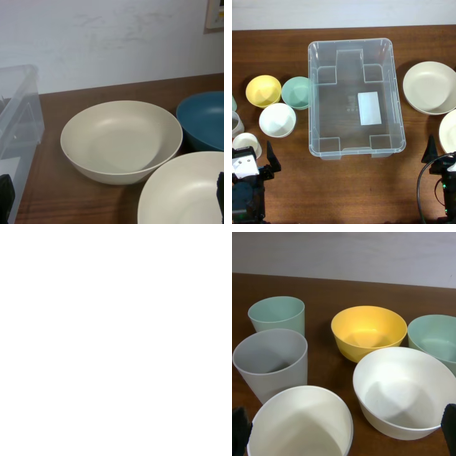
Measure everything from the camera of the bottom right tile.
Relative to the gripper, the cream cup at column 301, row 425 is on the left.
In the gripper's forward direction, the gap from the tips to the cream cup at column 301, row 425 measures 0.070m.
